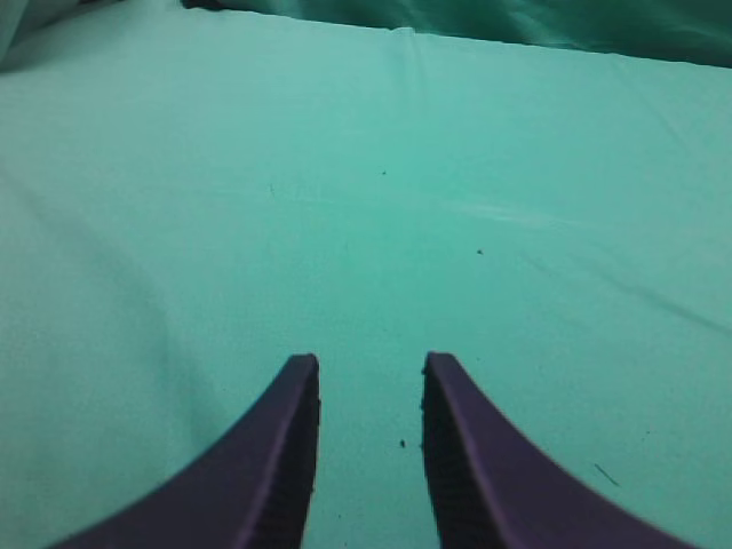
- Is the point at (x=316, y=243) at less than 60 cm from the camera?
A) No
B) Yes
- B
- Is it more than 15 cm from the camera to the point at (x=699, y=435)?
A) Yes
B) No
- A
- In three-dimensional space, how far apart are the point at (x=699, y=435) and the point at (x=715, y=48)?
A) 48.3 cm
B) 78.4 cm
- A
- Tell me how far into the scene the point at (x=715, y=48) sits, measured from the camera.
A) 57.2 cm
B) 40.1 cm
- A
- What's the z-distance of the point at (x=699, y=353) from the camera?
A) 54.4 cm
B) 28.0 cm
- B
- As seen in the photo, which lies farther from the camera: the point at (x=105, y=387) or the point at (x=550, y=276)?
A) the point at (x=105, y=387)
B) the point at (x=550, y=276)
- B
